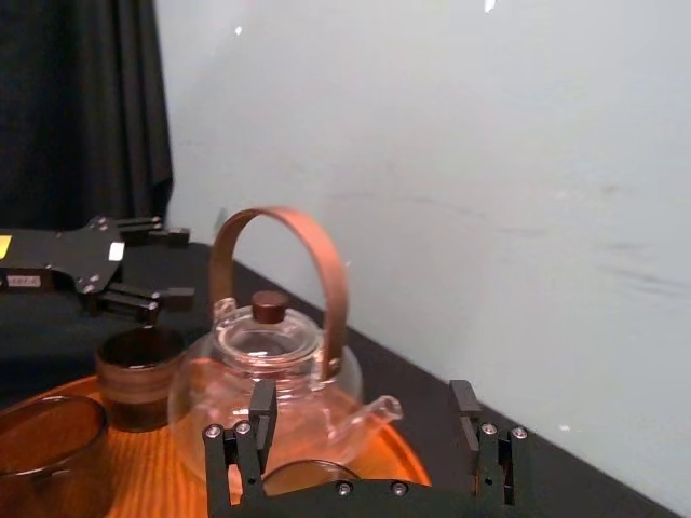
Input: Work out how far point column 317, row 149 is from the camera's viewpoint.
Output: 57.8 cm.
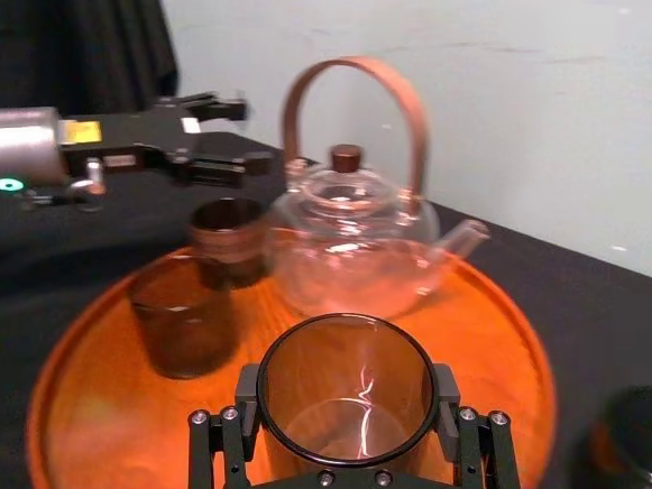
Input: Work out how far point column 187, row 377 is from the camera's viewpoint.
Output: 30.3 cm.
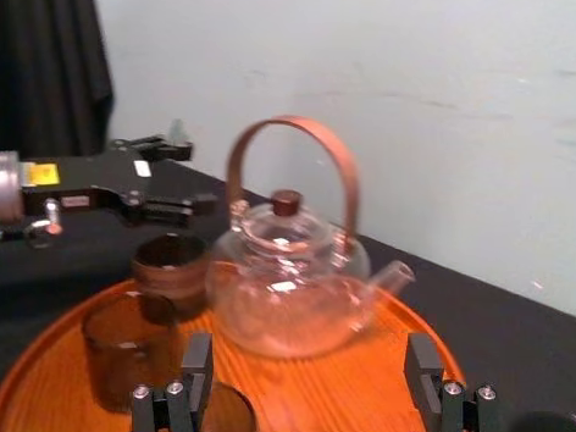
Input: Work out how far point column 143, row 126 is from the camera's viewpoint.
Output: 99.3 cm.
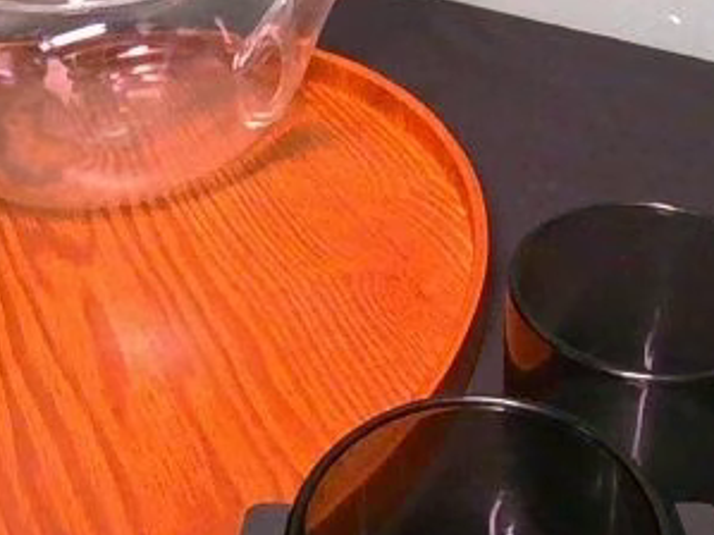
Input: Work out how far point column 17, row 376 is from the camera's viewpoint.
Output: 29.0 cm.
